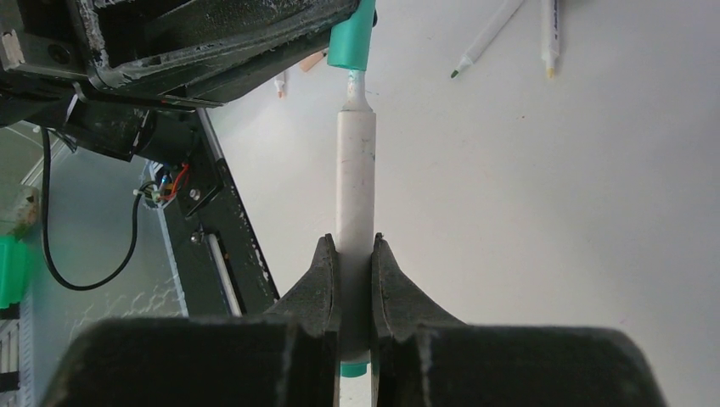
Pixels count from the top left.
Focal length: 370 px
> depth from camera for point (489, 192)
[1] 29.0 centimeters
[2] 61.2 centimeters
[1]
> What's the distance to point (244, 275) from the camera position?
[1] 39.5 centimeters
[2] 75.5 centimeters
[1]
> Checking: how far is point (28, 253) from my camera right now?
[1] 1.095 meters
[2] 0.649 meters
[2]
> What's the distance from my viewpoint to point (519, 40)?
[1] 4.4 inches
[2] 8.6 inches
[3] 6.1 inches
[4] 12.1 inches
[4]
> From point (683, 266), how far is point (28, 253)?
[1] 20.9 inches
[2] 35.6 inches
[2]
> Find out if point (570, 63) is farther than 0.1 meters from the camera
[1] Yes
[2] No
[1]
